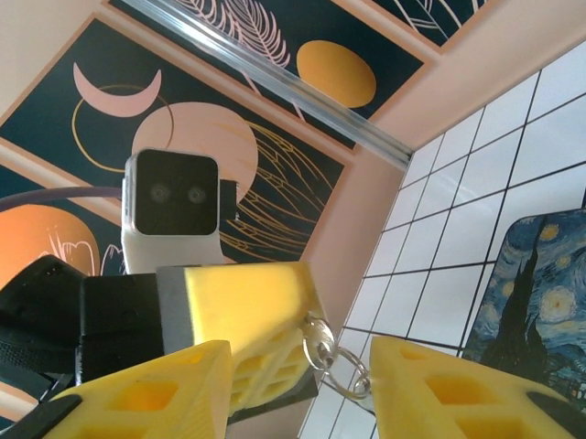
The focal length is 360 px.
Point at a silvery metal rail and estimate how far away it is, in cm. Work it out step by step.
Location: (168, 13)
Edges: (263, 86), (275, 66)
Apparent span = sqrt((275 - 263)^2 + (86 - 66)^2) = 23 px
True span: about 5.1 cm
Distance = focal length * true span / apparent span = 360 * 5.1 / 23 = 79.8 cm
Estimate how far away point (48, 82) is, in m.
0.69
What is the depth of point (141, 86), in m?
0.73
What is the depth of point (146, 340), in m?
0.15
